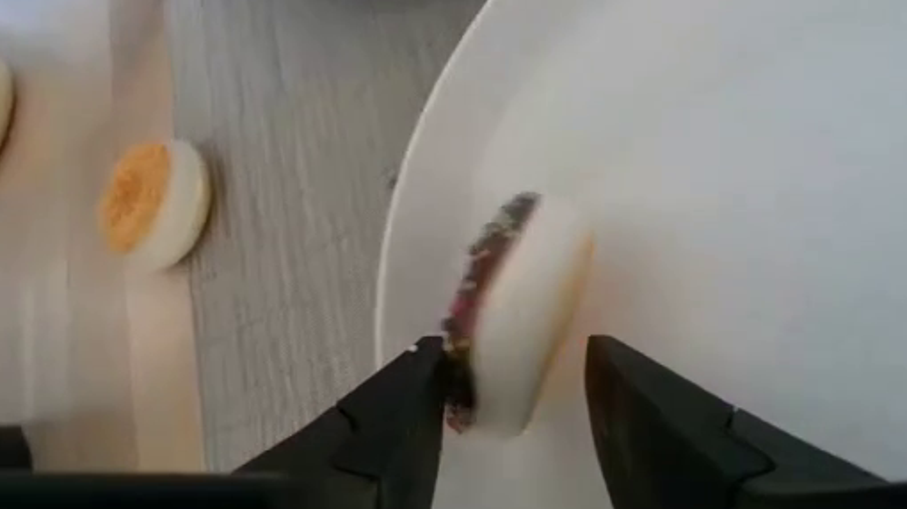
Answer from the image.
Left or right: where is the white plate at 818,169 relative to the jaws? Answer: Confirmed: right.
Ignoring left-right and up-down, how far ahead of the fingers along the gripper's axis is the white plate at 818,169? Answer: The white plate at 818,169: 1.9 cm.
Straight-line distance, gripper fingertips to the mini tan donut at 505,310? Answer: That's about 1.5 cm.
